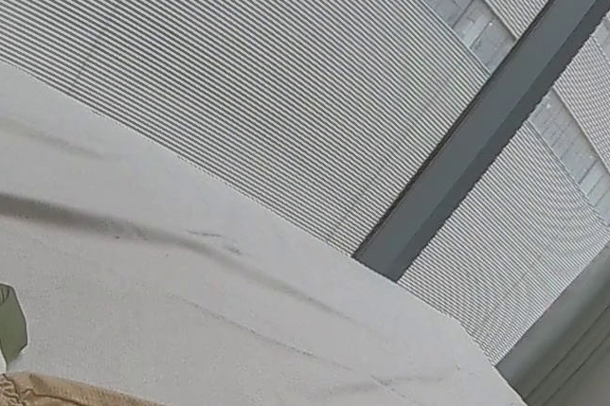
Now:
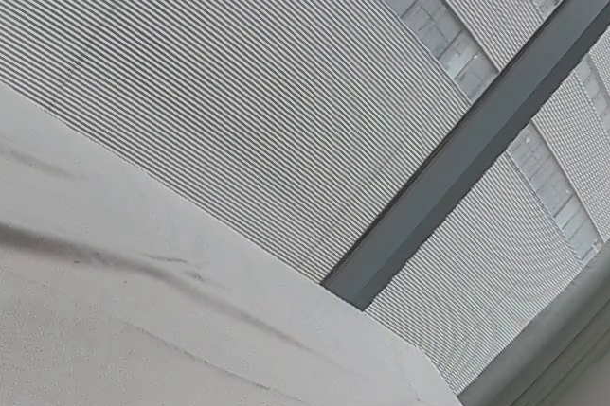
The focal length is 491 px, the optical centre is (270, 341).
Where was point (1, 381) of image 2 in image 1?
[56, 352]
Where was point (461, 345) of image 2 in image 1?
[493, 315]
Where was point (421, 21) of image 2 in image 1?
out of view
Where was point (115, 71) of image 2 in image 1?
[135, 53]
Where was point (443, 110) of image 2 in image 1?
[467, 75]
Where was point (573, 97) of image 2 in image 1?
[592, 62]
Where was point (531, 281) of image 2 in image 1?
[563, 246]
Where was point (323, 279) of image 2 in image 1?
[354, 252]
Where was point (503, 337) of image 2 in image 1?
[537, 304]
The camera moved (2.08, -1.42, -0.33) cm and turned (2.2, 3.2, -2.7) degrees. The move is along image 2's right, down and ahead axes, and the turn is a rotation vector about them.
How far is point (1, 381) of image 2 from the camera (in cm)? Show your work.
In image 1: (56, 352)
Lens distortion: too large to triangulate
Estimated depth ≈ 30.3 cm
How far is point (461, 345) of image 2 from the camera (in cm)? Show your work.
In image 1: (493, 315)
Lens distortion: too large to triangulate
Estimated depth ≈ 171.2 cm
